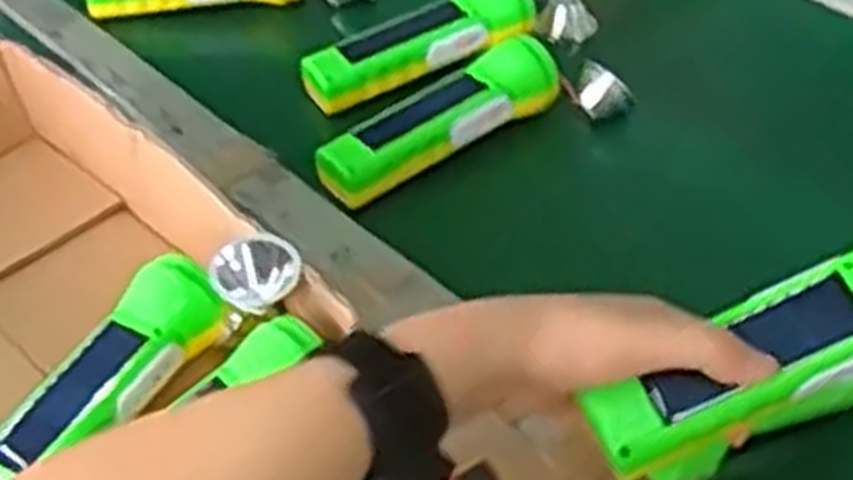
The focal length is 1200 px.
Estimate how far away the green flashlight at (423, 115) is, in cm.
75.5
